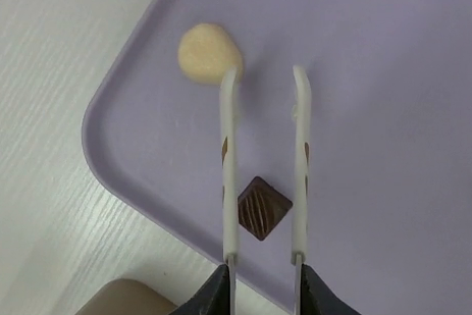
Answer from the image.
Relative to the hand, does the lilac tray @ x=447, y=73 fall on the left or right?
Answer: right
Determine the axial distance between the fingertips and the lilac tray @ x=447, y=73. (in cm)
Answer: 11
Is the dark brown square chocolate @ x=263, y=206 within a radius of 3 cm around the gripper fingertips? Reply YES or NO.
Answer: NO
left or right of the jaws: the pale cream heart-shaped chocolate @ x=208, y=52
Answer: left
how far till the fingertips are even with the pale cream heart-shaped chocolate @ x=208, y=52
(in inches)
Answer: 4
